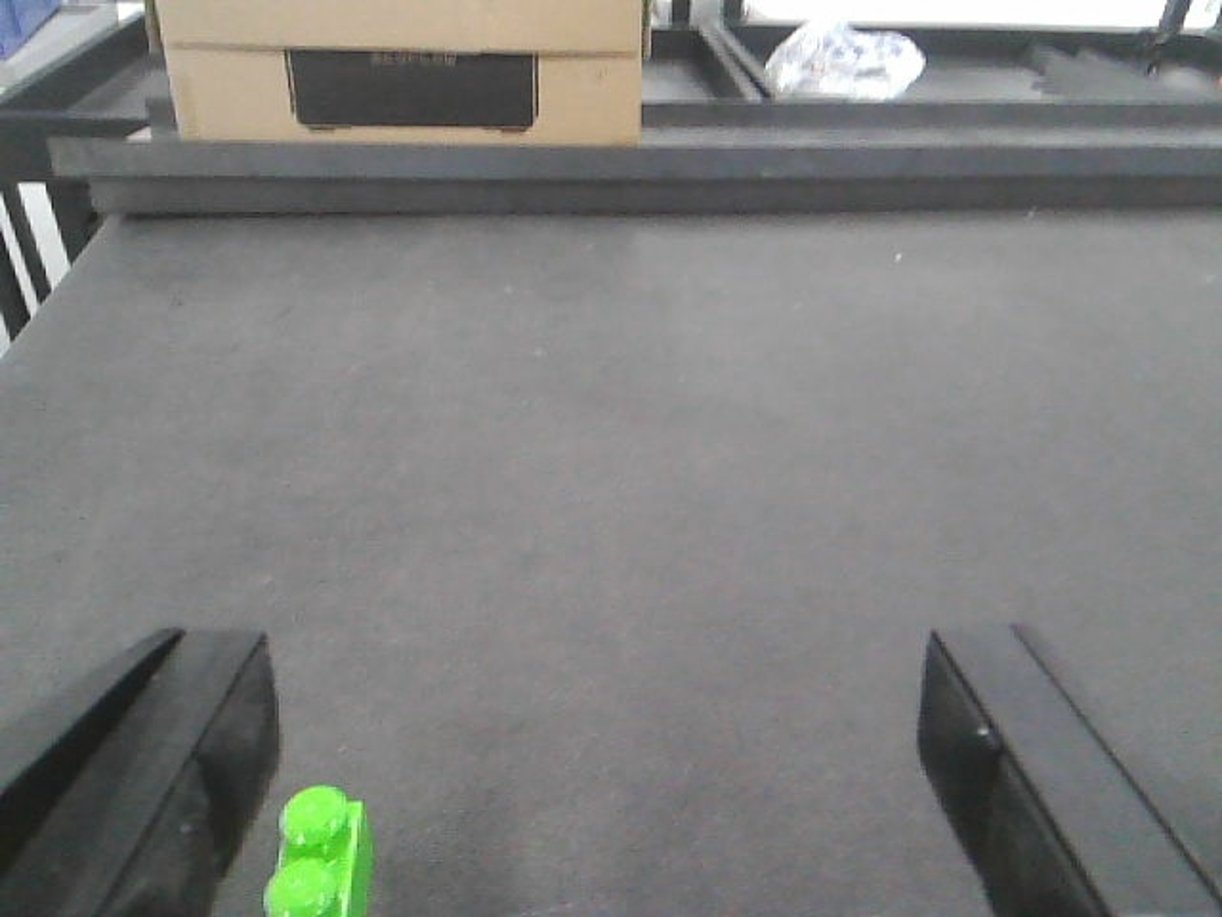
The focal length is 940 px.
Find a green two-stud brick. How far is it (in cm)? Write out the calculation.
Position in the image: (321, 862)
Edges: (279, 851), (373, 851)
Size in pixels = 373 - 279 = 94 px
Actual size: about 4.0 cm
Depth = focal length * actual size / size in pixels = 940 * 4.0 / 94 = 40.0 cm
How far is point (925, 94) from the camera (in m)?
1.62
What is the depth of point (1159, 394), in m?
0.76
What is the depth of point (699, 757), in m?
0.47
